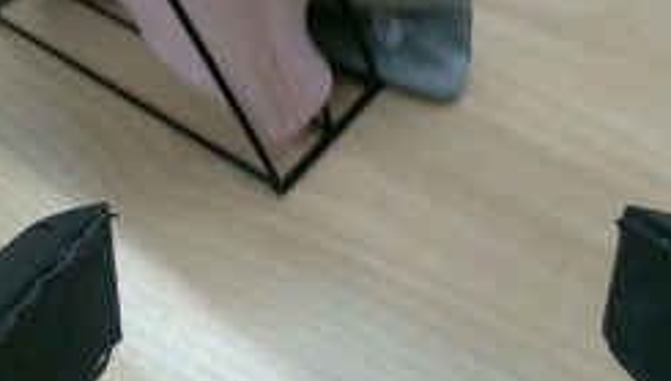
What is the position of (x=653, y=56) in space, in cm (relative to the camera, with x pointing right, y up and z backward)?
(13.3, 5.6, -25.5)

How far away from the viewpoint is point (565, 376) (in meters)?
0.178

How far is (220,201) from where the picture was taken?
21.7 centimetres

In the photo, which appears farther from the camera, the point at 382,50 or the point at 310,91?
the point at 382,50

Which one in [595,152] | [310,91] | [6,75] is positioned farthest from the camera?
[6,75]

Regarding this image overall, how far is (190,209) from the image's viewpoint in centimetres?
21.5

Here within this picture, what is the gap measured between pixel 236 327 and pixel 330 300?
3.1cm

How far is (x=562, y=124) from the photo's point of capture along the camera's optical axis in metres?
0.234

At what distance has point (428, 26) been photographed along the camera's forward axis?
0.766 ft

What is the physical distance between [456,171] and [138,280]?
0.392 ft

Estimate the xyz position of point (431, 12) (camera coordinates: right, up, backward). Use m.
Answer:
(0.036, 0.067, -0.227)

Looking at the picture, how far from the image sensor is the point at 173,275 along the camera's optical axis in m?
0.200

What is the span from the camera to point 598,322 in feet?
0.615

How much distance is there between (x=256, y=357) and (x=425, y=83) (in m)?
0.125

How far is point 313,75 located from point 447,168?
2.42 inches

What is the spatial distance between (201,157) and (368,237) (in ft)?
0.239

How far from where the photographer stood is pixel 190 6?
17.3cm

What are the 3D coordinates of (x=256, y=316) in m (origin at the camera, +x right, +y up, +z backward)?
(-0.026, -0.041, -0.190)

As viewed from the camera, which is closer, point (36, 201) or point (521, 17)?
point (36, 201)

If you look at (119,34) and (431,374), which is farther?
(119,34)

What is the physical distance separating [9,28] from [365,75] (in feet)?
0.571

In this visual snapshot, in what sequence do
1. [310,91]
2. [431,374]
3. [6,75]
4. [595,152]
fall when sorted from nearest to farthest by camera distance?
[431,374], [310,91], [595,152], [6,75]

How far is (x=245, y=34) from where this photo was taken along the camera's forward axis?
17.9cm
